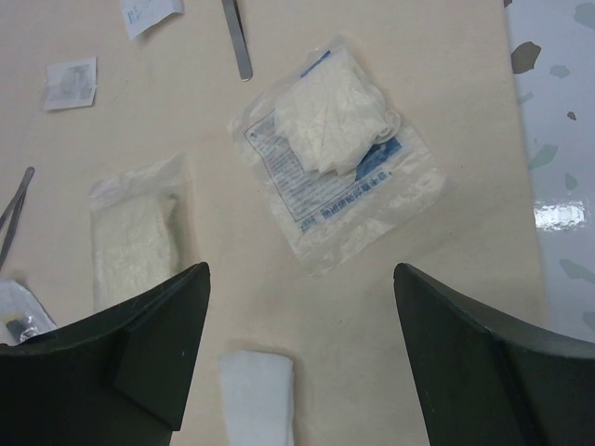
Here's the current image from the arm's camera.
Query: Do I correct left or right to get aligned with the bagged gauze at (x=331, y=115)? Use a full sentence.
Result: The bagged gauze at (x=331, y=115) is positioned to the gripper's right.
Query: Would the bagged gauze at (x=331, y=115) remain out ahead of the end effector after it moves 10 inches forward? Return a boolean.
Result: false
